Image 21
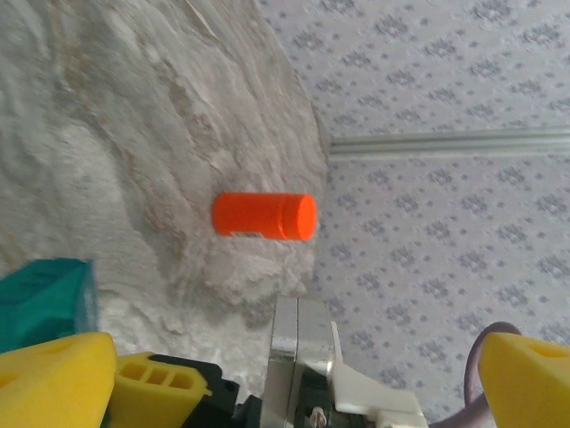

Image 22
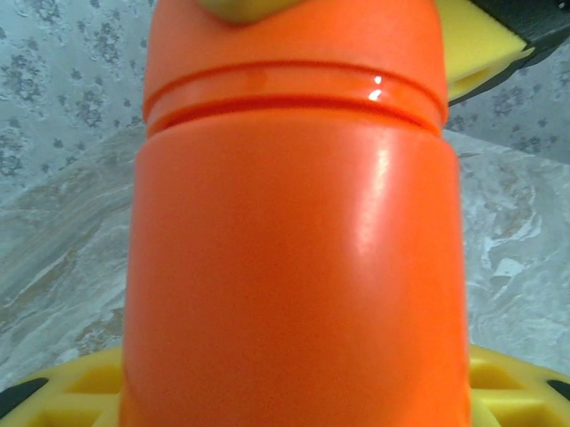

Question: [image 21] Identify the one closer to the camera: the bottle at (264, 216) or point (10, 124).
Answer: point (10, 124)

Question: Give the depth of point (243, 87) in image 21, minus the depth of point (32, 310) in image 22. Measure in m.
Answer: 0.186m

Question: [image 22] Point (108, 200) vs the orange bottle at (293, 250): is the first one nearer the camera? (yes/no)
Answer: no

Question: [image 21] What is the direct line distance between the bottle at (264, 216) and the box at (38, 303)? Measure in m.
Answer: around 0.282m

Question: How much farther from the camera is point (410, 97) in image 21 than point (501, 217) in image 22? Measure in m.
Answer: 0.283m

